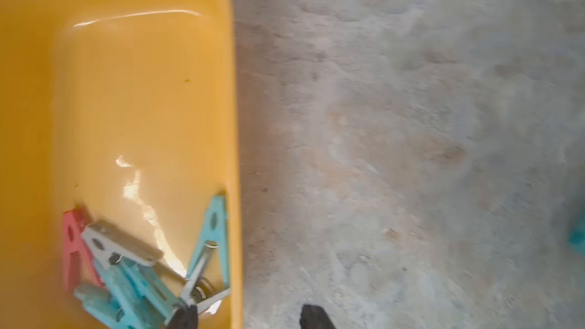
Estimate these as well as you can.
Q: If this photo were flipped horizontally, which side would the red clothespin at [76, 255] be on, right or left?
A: right
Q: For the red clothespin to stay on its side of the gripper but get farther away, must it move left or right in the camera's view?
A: left
